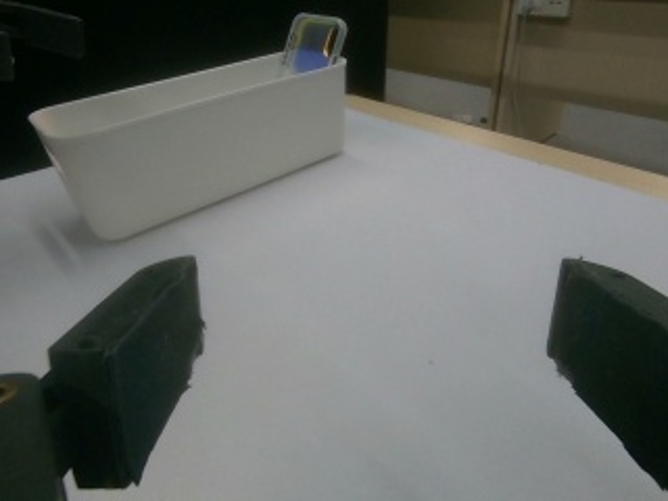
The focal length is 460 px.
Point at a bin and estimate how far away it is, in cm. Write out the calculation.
Pixel: (205, 134)
Edges: (63, 181), (345, 77)
Size in pixels = √((345 - 63)² + (181 - 77)²) = 301 px
Real size ≈ 26.5 cm
Distance from the camera = focal length · real size / size in pixels = 460 · 26.5 / 301 = 40.5 cm
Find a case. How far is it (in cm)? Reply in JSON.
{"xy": [314, 40], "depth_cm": 47.6}
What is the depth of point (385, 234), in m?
0.36
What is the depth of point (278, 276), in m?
0.33
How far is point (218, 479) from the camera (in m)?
0.20
